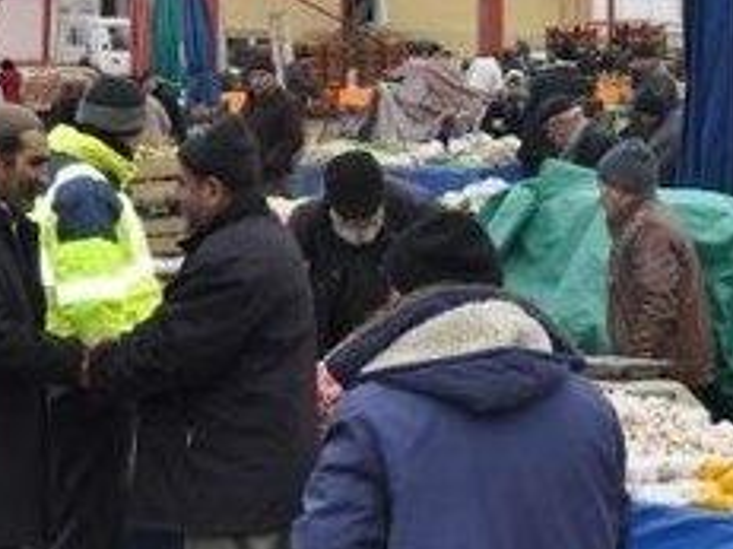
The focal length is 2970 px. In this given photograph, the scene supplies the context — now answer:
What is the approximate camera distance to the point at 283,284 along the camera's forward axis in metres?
7.93

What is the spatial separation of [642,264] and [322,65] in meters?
38.1

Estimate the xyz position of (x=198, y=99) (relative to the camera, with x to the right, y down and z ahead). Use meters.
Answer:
(-1.59, -1.65, 27.98)

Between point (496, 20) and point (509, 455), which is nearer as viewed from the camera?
point (509, 455)

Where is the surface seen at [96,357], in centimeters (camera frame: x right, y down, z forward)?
(-73, 22, 801)

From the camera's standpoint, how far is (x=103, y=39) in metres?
48.7

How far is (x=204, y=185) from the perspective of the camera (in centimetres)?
792

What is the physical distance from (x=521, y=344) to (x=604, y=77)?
89.5 feet

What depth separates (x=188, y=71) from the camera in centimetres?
2973

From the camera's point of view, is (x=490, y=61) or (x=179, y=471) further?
(x=490, y=61)

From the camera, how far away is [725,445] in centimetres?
889

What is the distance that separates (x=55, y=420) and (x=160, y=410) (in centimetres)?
81

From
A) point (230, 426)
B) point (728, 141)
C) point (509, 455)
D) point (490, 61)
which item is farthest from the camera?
point (490, 61)

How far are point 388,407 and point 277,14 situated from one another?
45.3m

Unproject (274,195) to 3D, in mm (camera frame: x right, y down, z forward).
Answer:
(-534, -460, 17228)

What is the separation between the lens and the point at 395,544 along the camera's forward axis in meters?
5.22

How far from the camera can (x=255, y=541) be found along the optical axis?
8.07 metres

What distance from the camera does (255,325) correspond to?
7.89 m

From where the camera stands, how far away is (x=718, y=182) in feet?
41.8

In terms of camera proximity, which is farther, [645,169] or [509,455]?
[645,169]

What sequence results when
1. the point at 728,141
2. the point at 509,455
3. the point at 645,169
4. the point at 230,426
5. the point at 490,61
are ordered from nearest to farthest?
the point at 509,455 → the point at 230,426 → the point at 645,169 → the point at 728,141 → the point at 490,61

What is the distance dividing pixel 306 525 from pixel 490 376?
16.6 inches

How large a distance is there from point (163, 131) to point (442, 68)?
40.6 ft
